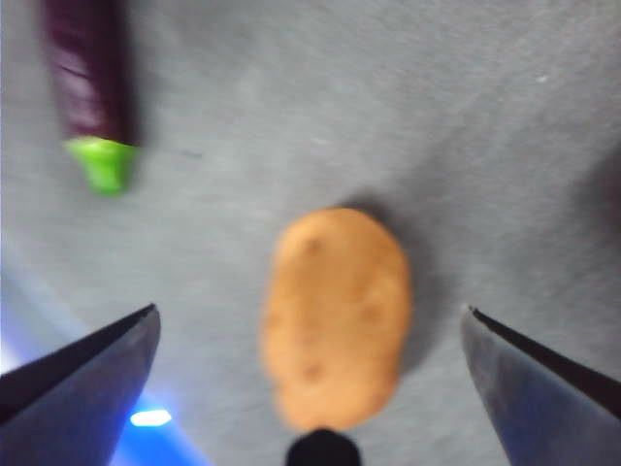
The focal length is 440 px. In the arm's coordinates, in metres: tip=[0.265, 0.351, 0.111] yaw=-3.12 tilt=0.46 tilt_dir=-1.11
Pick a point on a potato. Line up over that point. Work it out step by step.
Potato: pixel (337, 315)
Spot straight below the gripper: (344, 314)
Gap right in the picture: about -0.003 m
Gap up in the picture: about 0.000 m
Picture right, in the arm's axes = (cos(yaw), sin(yaw)) = (cos(-3.12), sin(-3.12)) = (-1.000, -0.022)
Picture up, in the arm's axes = (-sin(yaw), cos(yaw)) = (0.022, -1.000)
Move = gap right * picture right + gap up * picture up = -0.003 * (-1.000, -0.022) + 0.000 * (0.022, -1.000) = (0.003, 0.000) m
New position = tip + move = (0.265, 0.351) + (0.003, 0.000) = (0.268, 0.351) m
Distance to move = sqrt(0.003^2 + 0.000^2) = 0.003 m
Lined up before moving (within 0.02 m)? 0.003 < 0.02, so yes
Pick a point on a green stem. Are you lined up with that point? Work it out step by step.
Green stem: pixel (105, 163)
Spot straight below the gripper: (344, 314)
Gap right in the picture: about -0.135 m
Gap up in the picture: about 0.070 m
Picture right, in the arm's axes = (cos(yaw), sin(yaw)) = (cos(-3.12), sin(-3.12)) = (-1.000, -0.022)
Picture up, in the arm's axes = (-sin(yaw), cos(yaw)) = (0.022, -1.000)
Move = gap right * picture right + gap up * picture up = -0.135 * (-1.000, -0.022) + 0.070 * (0.022, -1.000) = (0.137, -0.067) m
New position = tip + move = (0.265, 0.351) + (0.137, -0.067) = (0.402, 0.284) m
Distance to move = sqrt(0.137^2 + (-0.067)^2) = 0.153 m
Lined up (within 0.02 m)? 0.153 >= 0.02, so no
